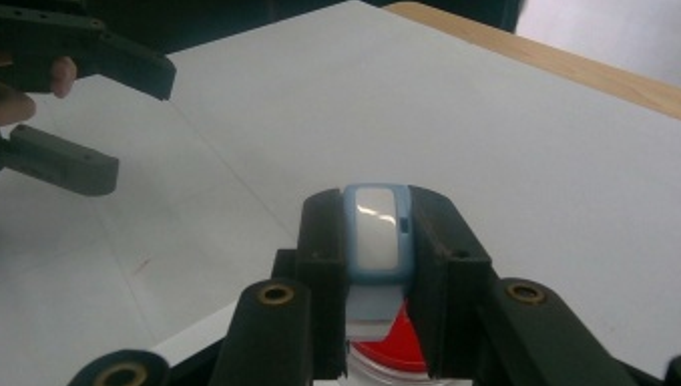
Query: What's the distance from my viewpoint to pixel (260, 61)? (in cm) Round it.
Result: 45 centimetres.
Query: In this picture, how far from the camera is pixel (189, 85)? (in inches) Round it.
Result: 16 inches.
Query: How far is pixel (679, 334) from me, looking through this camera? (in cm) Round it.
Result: 20 centimetres.
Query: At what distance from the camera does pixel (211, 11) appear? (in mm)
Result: 1180 millimetres.
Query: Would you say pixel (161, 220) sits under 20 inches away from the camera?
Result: Yes.
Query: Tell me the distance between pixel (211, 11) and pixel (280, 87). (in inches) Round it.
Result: 36 inches.
